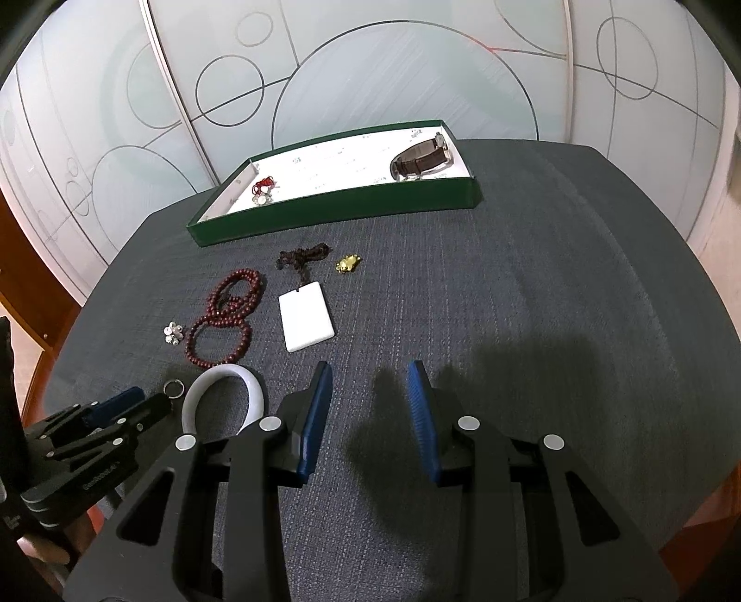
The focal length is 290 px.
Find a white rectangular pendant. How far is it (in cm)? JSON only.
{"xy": [307, 324], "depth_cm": 19.6}
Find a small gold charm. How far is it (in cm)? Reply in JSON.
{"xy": [348, 262], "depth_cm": 23.0}
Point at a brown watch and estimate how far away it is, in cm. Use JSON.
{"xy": [402, 168], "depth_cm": 30.8}
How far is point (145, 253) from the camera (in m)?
0.37
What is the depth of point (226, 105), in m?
0.39
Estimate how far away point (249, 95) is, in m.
0.38
